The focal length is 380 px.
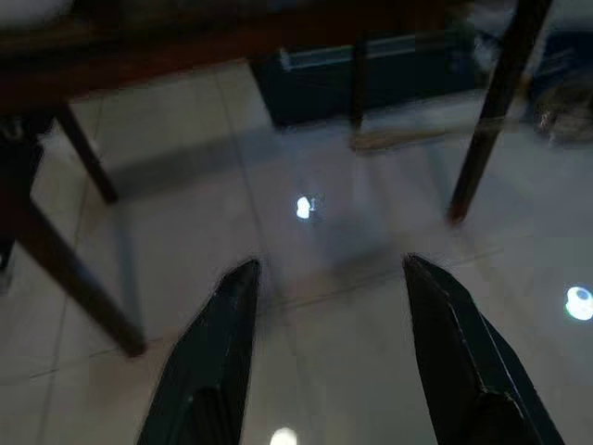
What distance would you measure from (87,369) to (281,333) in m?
0.416

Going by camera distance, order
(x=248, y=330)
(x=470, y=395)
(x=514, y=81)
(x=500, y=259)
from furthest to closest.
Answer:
(x=500, y=259)
(x=514, y=81)
(x=248, y=330)
(x=470, y=395)

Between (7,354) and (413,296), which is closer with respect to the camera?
(413,296)

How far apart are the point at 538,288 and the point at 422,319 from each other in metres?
0.923

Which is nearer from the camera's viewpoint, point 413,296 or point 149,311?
point 413,296

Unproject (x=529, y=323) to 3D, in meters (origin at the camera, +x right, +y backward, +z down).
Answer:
(0.493, -0.808, 0.217)

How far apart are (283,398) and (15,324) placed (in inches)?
25.02

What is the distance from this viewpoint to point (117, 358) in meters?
0.803

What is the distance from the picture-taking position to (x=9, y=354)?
2.652ft

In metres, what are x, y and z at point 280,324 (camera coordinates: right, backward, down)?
(-0.047, -0.845, 0.231)

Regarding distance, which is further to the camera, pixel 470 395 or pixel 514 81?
pixel 514 81

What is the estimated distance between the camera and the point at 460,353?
7.5cm

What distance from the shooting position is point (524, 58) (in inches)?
27.02

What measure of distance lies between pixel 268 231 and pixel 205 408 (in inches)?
38.21

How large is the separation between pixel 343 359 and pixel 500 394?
76.7 centimetres

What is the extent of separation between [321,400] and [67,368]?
21.35 inches

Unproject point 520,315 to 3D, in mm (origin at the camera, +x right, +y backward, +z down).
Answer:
(479, -818, 204)

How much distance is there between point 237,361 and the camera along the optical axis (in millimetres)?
82

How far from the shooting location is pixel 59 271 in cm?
60.2

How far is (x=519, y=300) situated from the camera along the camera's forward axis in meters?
0.839

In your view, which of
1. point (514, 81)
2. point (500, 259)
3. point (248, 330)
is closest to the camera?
point (248, 330)

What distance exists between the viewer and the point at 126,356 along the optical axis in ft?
2.639

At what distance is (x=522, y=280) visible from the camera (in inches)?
34.24
